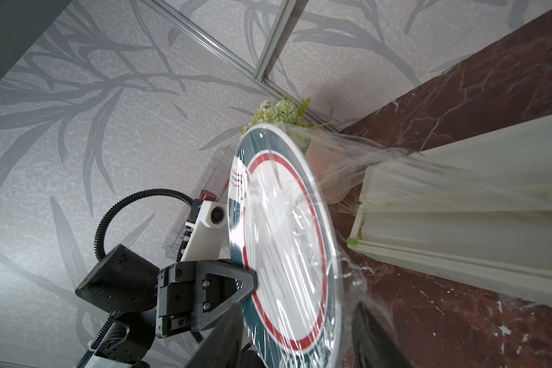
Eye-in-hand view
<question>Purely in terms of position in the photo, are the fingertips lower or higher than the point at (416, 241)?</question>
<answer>The fingertips are lower in the photo.</answer>
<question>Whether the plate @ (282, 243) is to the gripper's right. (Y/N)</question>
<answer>N</answer>
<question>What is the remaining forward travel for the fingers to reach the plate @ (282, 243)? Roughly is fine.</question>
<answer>6 centimeters more.</answer>
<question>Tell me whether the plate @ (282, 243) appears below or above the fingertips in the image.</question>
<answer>The plate @ (282, 243) appears above the fingertips in the image.</answer>
